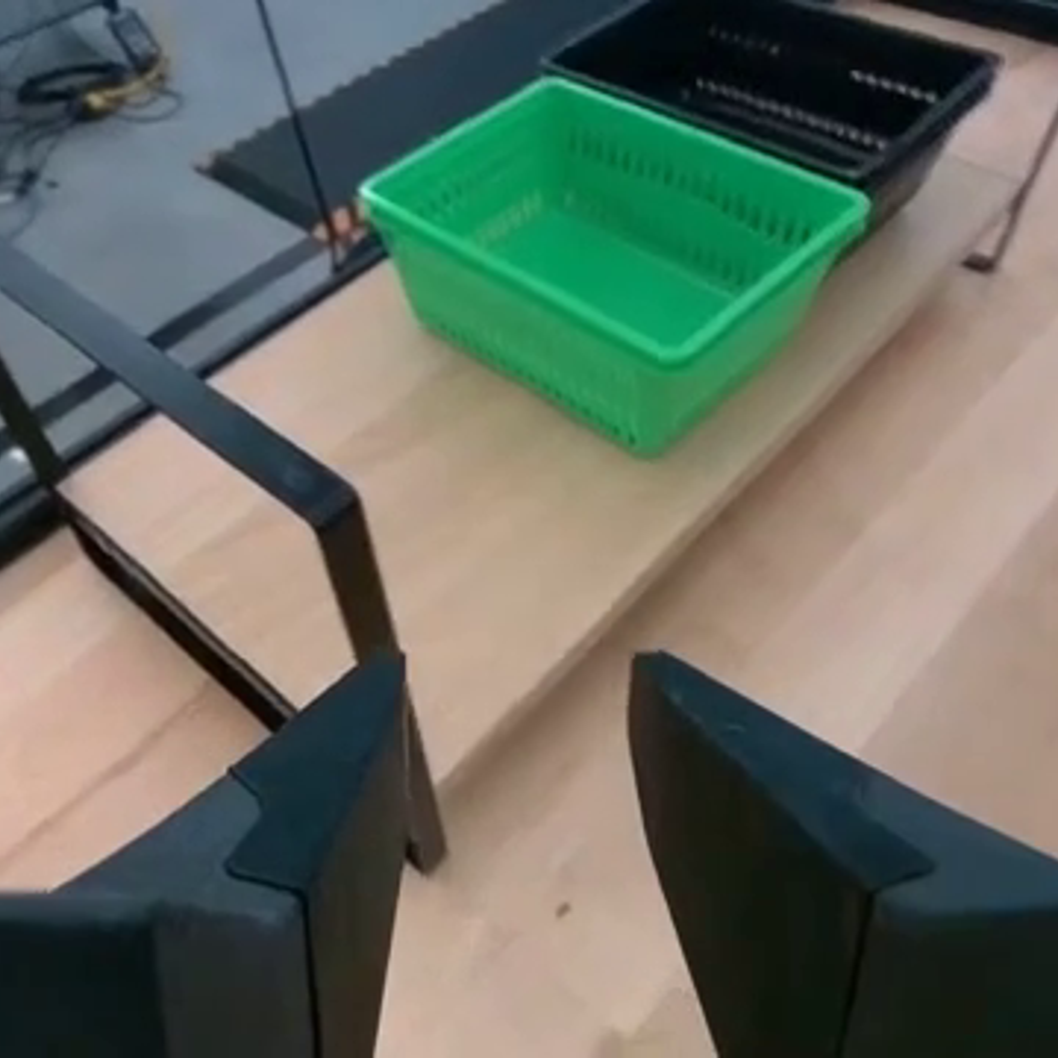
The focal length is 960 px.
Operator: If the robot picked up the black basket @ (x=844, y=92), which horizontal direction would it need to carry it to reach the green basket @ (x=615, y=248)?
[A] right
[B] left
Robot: [B]
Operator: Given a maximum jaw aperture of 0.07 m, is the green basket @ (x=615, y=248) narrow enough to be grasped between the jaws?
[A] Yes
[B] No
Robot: [B]
